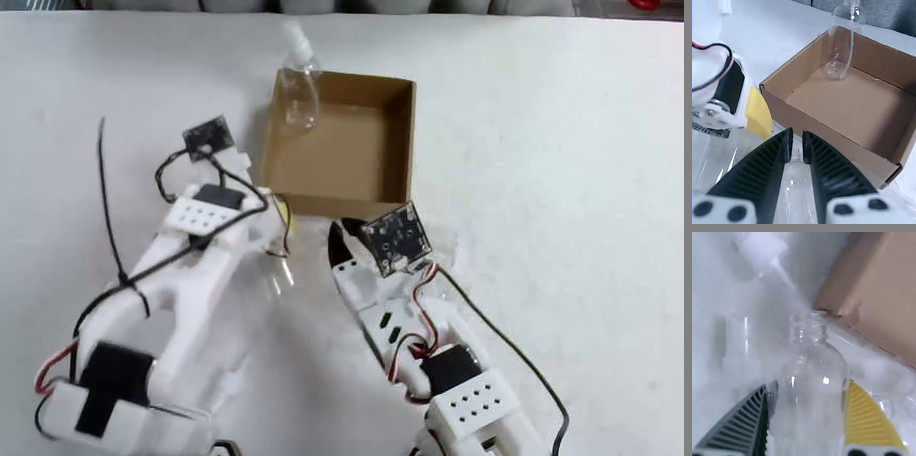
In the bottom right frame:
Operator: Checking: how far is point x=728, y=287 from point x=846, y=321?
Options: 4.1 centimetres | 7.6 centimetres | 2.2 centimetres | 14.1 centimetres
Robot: 7.6 centimetres
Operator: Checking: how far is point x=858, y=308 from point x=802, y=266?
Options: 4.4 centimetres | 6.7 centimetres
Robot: 4.4 centimetres
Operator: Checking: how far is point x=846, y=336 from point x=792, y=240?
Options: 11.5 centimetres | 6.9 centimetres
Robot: 6.9 centimetres
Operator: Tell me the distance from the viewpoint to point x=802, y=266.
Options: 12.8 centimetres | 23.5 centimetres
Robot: 12.8 centimetres
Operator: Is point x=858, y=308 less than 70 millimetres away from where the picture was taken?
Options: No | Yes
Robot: No
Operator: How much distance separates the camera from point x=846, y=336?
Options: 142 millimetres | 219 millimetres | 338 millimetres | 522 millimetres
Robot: 142 millimetres
